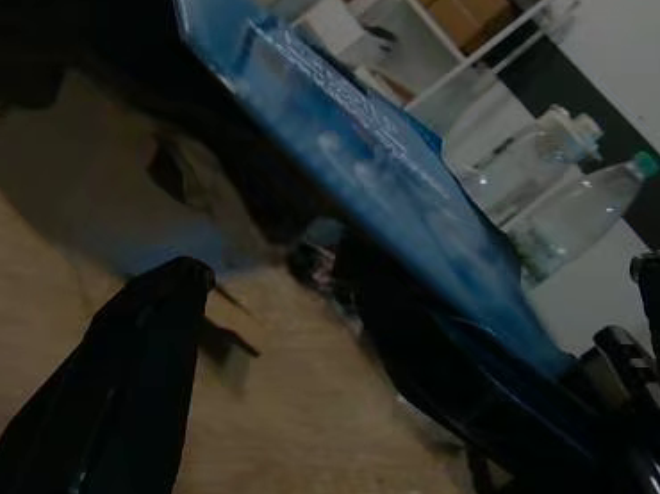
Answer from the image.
(1) Estimate depth: the point at (x=170, y=485). Measure in millimetres.
Solution: 88 millimeters
(2) distance camera the point at (x=159, y=377)
Measure in millimetres.
Solution: 88 millimeters
(3) Measure the point at (x=380, y=159) to the point at (x=429, y=444), straight line. Measure in millimetres.
Solution: 387 millimeters
(4) am i right that the point at (x=197, y=323) is further from camera than the point at (x=566, y=232)
Write 1 for yes and 0 for no.
Solution: 0
